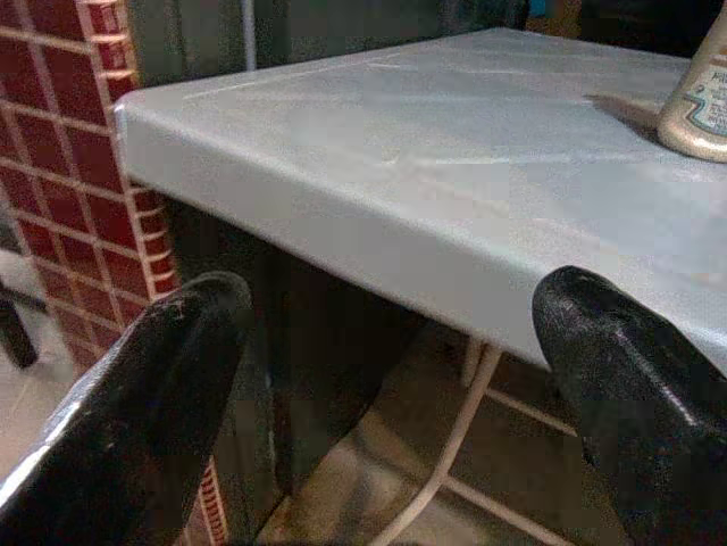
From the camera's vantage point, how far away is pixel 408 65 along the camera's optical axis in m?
0.417

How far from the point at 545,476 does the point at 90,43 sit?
0.903 m

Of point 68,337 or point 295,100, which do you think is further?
point 68,337

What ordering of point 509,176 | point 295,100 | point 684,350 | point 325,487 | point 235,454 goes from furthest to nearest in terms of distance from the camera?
point 325,487 > point 235,454 > point 295,100 > point 509,176 > point 684,350

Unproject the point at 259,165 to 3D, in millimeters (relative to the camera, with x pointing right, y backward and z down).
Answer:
(-48, -207, -48)

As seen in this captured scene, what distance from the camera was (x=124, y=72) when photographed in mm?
264

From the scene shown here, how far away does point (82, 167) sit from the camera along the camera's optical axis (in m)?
0.295

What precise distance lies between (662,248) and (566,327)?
0.397 ft

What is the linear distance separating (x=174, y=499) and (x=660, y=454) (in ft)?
0.220

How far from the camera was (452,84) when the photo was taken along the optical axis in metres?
0.380

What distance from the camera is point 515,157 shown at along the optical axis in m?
0.246

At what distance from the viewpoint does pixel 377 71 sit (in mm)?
391

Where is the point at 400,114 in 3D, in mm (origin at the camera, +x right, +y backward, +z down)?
(21, -292, -100)

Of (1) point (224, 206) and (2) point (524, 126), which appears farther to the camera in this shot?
(2) point (524, 126)

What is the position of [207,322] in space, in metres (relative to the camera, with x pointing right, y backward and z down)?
(-0.026, -0.076, 0.008)

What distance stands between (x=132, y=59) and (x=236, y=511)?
0.566 m

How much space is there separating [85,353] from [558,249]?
0.447 meters

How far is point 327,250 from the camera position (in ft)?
0.660

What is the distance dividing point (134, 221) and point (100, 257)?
2.52 inches

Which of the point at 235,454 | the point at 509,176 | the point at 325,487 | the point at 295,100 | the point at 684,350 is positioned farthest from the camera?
the point at 325,487

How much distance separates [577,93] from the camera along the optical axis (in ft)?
1.294

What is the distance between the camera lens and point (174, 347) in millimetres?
67

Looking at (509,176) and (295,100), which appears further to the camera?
(295,100)
